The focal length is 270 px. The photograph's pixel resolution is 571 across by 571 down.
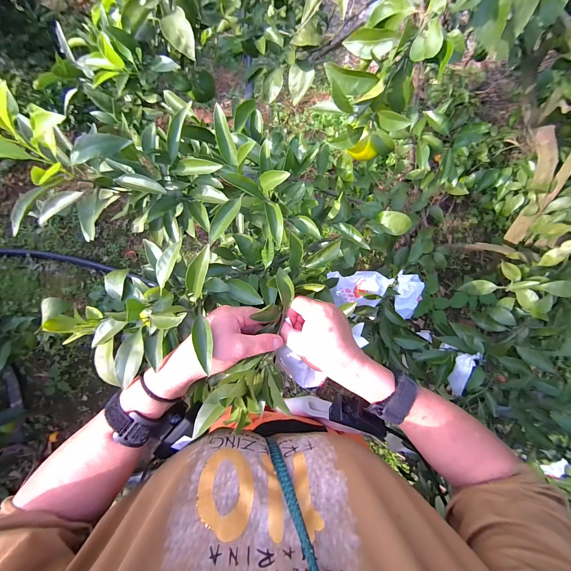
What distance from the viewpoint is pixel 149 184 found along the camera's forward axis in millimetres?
316

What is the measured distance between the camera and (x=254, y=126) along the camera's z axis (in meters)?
0.532

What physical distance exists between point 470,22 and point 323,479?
547 millimetres

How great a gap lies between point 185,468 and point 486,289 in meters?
0.659

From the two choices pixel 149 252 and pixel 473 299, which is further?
pixel 473 299

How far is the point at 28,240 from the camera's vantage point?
1.572 metres

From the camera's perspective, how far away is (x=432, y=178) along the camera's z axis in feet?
2.176

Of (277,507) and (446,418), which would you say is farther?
(446,418)

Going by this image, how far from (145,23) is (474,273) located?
4.738ft

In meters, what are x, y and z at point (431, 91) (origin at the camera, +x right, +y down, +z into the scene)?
(0.689, -0.916, 1.262)

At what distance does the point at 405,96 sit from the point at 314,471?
46.0cm

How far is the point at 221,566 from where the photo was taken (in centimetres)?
19.1

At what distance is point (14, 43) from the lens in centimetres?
129.2

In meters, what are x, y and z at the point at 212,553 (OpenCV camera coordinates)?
(-0.054, 0.197, 0.197)

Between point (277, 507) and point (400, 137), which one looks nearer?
point (277, 507)

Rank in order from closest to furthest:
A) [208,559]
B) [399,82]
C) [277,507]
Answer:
[208,559] → [277,507] → [399,82]

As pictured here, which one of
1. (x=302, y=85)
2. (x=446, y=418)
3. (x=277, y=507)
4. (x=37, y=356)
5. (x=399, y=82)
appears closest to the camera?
(x=277, y=507)

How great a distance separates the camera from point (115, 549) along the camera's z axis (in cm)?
19.8

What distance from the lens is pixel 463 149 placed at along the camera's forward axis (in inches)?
46.28

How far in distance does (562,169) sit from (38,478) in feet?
4.314

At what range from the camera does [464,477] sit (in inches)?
11.04

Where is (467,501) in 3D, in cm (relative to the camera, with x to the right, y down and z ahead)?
(17.7, 21.0, 26.0)

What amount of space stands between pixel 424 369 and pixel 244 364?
20.48 inches
